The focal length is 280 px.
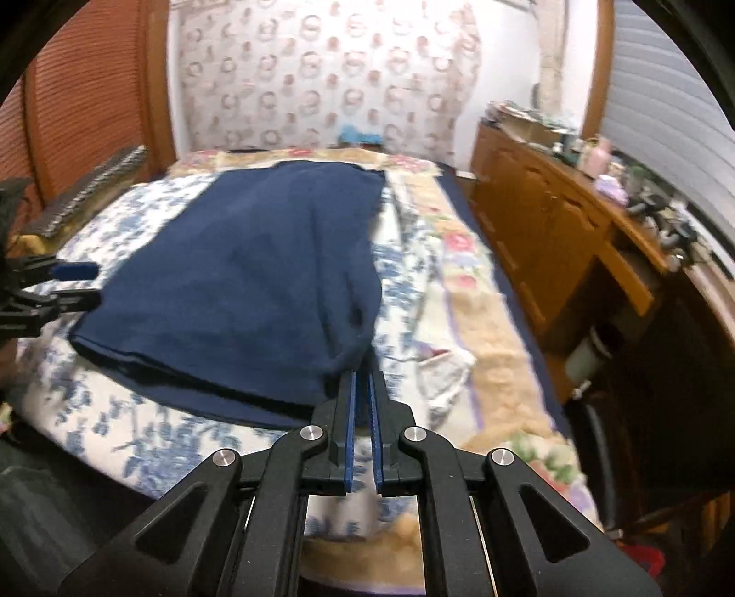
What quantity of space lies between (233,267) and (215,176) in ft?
1.048

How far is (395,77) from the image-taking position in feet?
4.913

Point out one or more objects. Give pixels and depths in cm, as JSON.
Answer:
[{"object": "floral bed", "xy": [152, 436], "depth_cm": 12.5}, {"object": "navy cloth", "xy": [248, 275], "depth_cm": 19.0}]

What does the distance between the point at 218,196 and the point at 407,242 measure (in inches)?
17.82

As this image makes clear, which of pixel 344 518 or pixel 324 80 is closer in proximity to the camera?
pixel 344 518

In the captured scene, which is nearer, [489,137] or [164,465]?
[164,465]

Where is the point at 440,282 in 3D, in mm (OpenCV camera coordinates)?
(186, -53, 640)

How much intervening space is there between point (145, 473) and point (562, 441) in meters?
0.581

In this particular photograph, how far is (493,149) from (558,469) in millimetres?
1866

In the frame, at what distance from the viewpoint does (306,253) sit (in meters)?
0.192

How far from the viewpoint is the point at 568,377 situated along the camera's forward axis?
101.9 centimetres

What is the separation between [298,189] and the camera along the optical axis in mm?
240

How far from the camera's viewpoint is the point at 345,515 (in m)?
0.110

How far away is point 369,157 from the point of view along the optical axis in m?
1.290

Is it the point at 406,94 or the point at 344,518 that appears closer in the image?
the point at 344,518

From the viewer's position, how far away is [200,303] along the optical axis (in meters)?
0.176

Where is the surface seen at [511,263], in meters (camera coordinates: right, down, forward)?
(0.838, -0.229, 1.402)

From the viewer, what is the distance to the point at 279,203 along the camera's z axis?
22.7 cm
